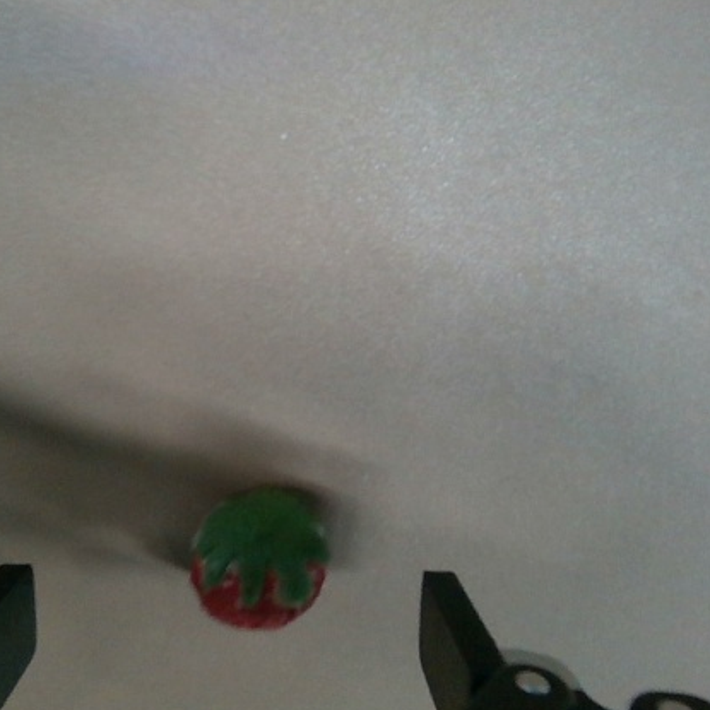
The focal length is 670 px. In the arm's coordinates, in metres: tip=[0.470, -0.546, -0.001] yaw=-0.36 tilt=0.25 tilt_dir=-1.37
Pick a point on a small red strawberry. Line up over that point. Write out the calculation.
Small red strawberry: at (259, 546)
Where the gripper would land: (227, 593)
Gap right in the image: about 0.006 m
Gap up in the image: about 0.026 m
Image right, in the arm's axes = (cos(yaw), sin(yaw)) = (cos(-0.36), sin(-0.36)) = (0.936, -0.352)
Image up, in the arm's axes = (-sin(yaw), cos(yaw)) = (0.352, 0.936)
Move = gap right * image right + gap up * image up = 0.006 * (0.936, -0.352) + 0.026 * (0.352, 0.936) = (0.015, 0.022) m
Goal = tip + move = (0.470, -0.546) + (0.015, 0.022) = (0.485, -0.524) m
Distance to move = sqrt(0.015^2 + 0.022^2) = 0.027 m
Lined up to begin with (within 0.02 m)? 0.027 >= 0.02, so no
